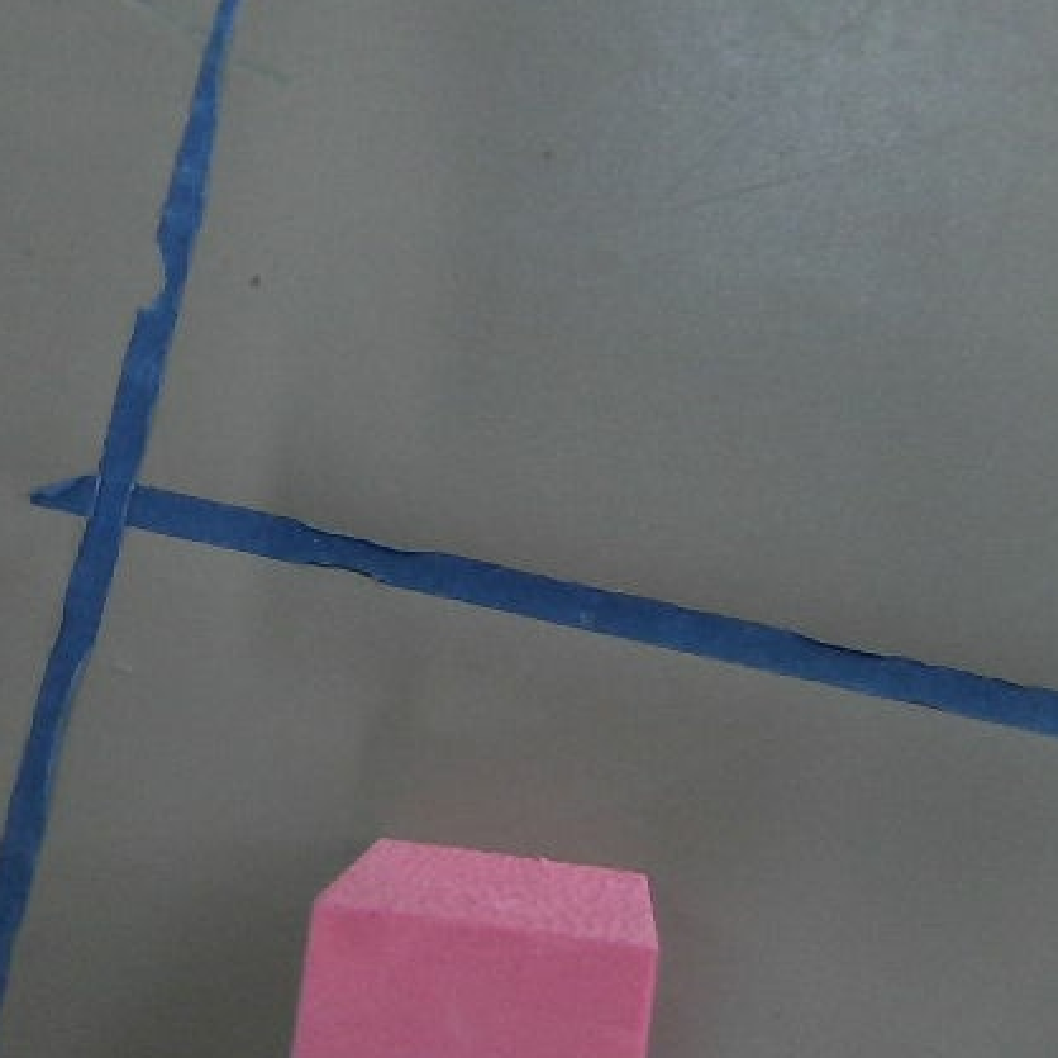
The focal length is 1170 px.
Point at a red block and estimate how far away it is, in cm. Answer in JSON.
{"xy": [477, 1001], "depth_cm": 19.5}
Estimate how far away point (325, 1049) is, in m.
0.196
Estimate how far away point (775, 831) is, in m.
0.260
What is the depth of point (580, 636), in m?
0.265
